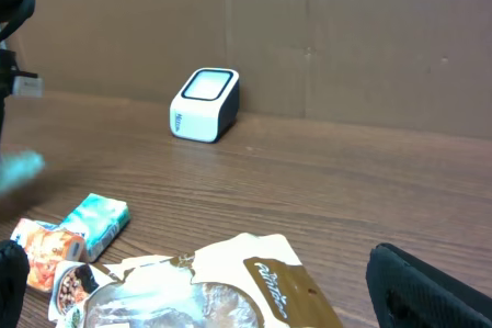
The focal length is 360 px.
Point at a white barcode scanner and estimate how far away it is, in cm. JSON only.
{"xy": [204, 110], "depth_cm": 55.8}
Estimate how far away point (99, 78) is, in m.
0.84
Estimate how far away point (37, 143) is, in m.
0.63
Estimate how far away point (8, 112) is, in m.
0.80
